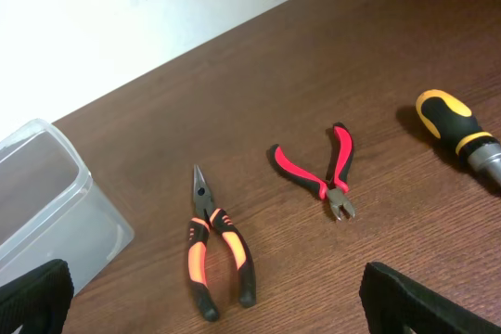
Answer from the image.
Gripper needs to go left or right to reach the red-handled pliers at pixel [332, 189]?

right

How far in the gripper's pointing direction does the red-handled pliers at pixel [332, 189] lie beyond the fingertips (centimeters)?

15.2

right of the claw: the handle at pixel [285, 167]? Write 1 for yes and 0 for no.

1

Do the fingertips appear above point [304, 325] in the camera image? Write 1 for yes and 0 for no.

1

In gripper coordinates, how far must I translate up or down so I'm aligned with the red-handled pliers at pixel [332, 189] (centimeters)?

5.3 down

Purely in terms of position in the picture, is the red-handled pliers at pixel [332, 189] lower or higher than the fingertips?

higher

